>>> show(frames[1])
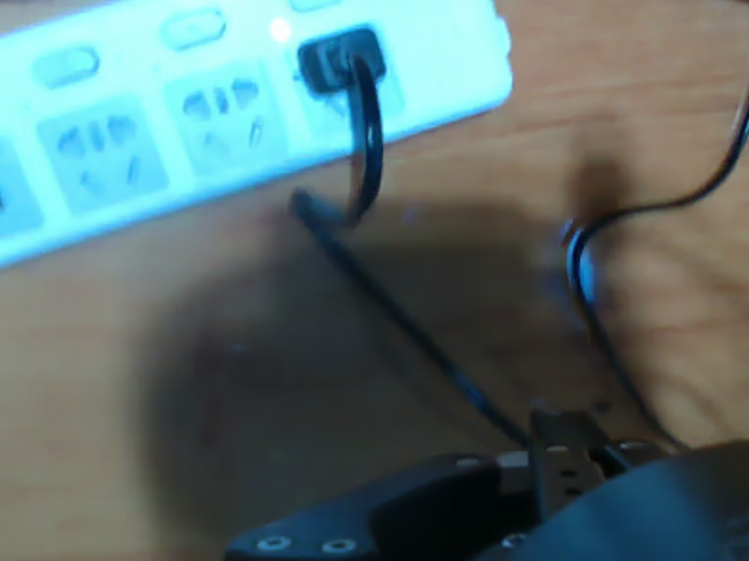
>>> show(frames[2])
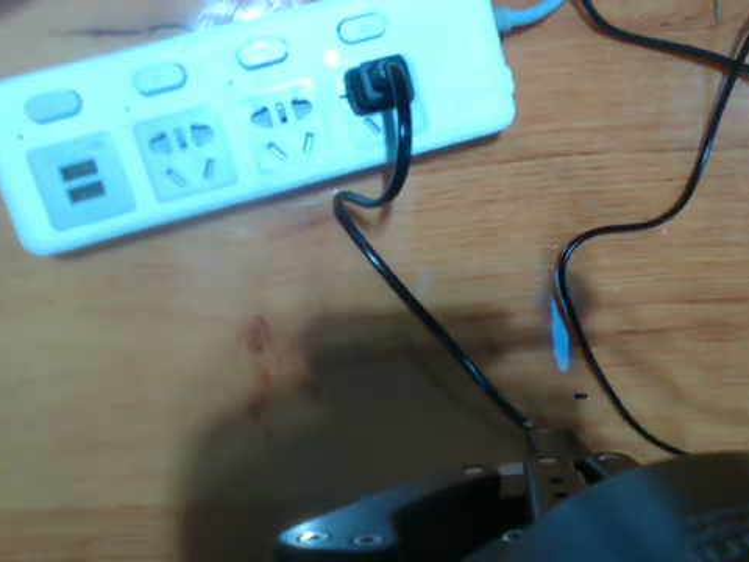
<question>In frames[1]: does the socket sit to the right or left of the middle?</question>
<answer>Left</answer>
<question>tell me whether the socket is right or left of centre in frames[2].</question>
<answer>Left</answer>
